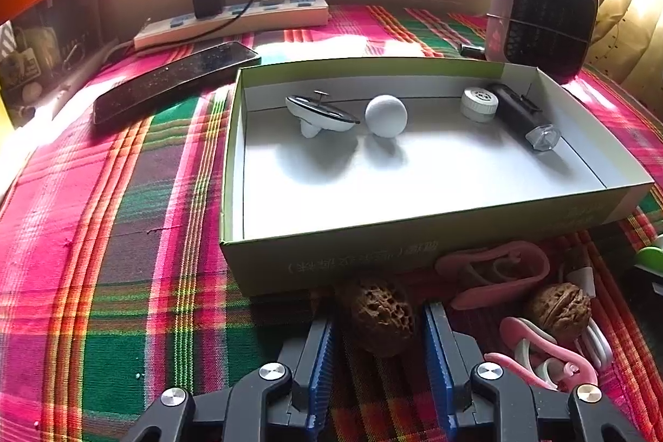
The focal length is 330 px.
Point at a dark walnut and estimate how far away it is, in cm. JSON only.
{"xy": [377, 310], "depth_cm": 10.7}
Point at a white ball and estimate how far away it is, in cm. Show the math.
Location: (385, 115)
Endpoints: (365, 116), (407, 116)
Size in pixels = 407 - 365 = 42 px
Real size ≈ 2.5 cm
Depth = focal length · real size / size in pixels = 330 · 2.5 / 42 = 19.6 cm
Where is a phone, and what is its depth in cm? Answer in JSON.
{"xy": [166, 85], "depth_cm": 22.1}
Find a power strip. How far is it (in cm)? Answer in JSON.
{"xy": [296, 12], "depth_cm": 33.7}
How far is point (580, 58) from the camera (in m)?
0.276
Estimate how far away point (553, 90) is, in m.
0.233
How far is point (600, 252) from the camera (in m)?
0.164
